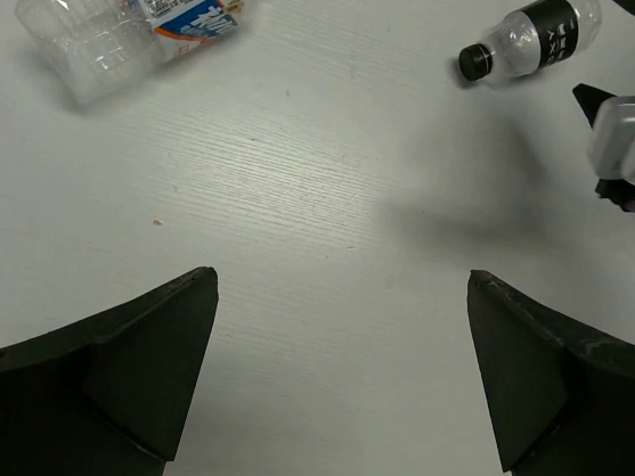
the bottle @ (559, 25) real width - 57 mm
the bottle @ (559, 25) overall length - 138 mm
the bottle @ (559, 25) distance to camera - 403 mm
